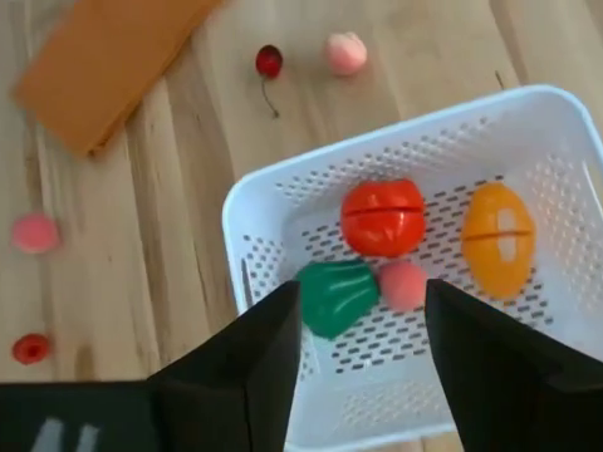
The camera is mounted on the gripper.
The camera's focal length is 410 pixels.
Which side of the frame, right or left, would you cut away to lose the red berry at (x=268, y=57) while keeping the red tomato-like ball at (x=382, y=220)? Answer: left
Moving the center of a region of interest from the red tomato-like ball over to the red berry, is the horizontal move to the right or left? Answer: left
